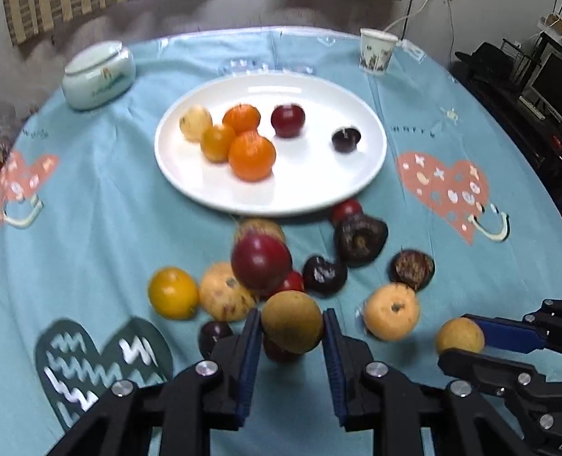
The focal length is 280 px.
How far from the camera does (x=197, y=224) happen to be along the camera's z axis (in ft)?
0.824

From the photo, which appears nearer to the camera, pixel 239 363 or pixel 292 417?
pixel 239 363

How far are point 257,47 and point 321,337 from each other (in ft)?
1.791

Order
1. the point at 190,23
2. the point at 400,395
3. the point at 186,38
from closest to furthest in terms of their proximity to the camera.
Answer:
the point at 400,395, the point at 186,38, the point at 190,23

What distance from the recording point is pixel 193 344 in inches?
7.51

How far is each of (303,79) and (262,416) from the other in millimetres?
392

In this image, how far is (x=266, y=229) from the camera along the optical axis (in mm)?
218

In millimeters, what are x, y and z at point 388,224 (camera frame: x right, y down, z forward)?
(106, -5, 264)

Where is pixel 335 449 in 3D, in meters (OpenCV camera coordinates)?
(0.038, 0.157, 0.151)

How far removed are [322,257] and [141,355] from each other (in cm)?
16.3

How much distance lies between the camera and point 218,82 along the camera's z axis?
341 millimetres

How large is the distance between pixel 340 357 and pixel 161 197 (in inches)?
9.55

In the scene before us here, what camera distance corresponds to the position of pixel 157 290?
18.2 cm

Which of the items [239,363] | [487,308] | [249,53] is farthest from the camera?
[249,53]

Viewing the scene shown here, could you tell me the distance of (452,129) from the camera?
1.208 feet

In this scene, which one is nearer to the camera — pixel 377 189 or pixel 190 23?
pixel 377 189

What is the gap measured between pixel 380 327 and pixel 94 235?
0.270 m

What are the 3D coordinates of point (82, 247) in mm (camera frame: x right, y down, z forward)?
(-193, 16, 224)

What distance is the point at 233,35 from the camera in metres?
0.510

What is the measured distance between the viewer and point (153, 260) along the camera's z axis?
22.7 centimetres

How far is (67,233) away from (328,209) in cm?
27.0

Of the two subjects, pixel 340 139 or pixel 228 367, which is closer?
pixel 228 367

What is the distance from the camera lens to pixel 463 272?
242mm
